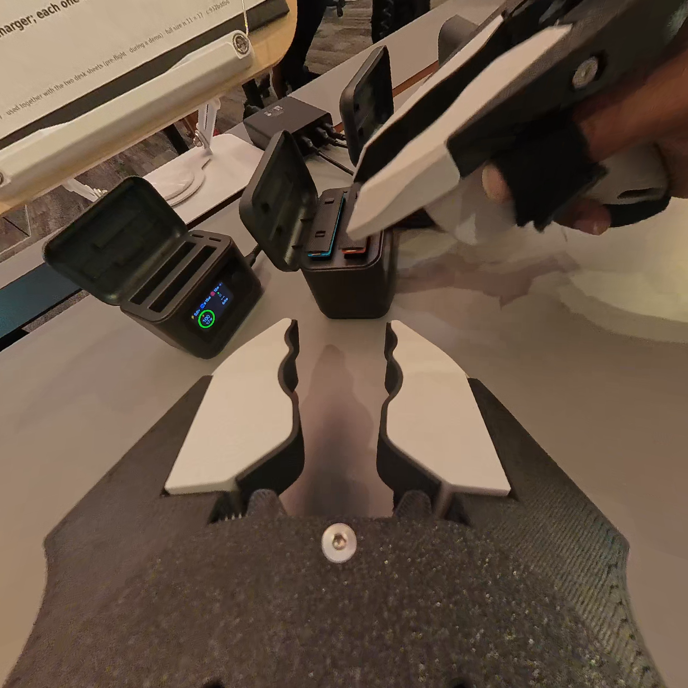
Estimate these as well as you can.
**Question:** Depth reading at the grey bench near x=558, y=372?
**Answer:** ~152mm

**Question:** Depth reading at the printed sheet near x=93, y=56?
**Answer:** ~192mm

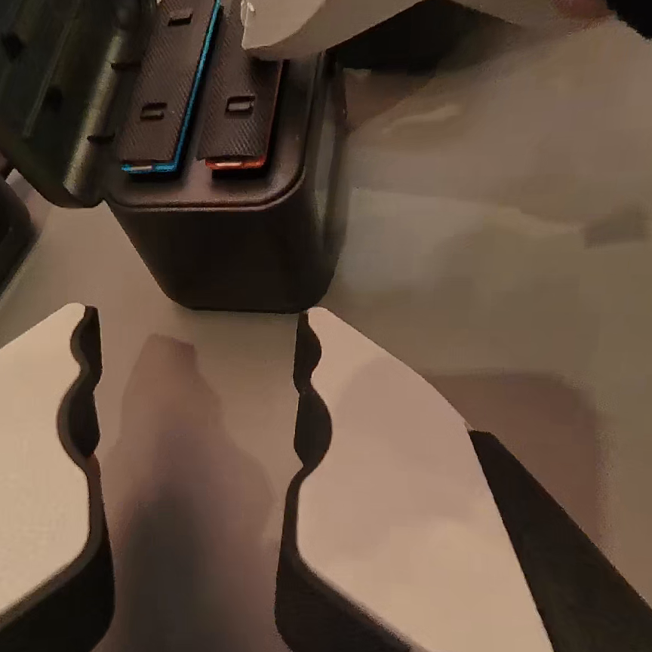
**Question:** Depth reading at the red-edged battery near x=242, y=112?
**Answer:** ~130mm

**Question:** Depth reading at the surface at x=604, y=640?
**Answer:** ~70mm

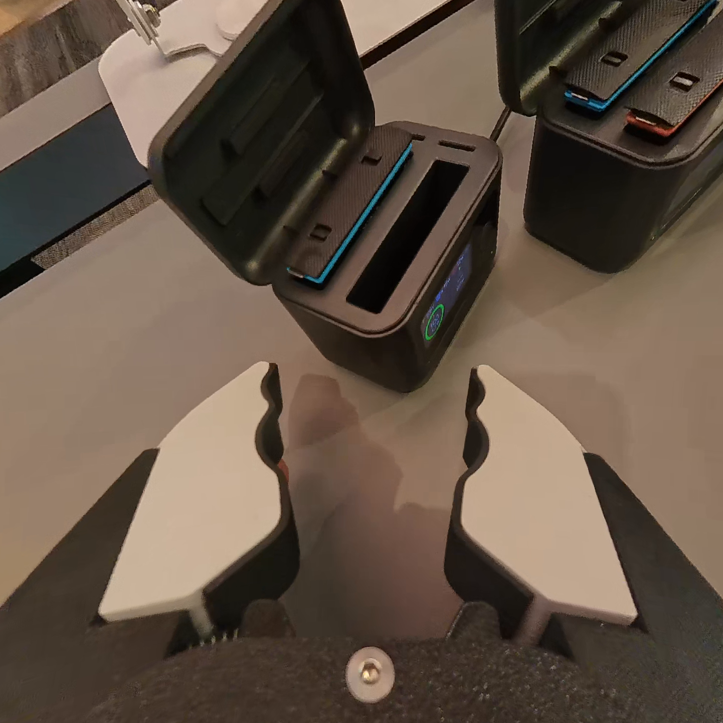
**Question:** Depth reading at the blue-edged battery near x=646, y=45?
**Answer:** ~120mm

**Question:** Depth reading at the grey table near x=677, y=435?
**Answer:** ~123mm

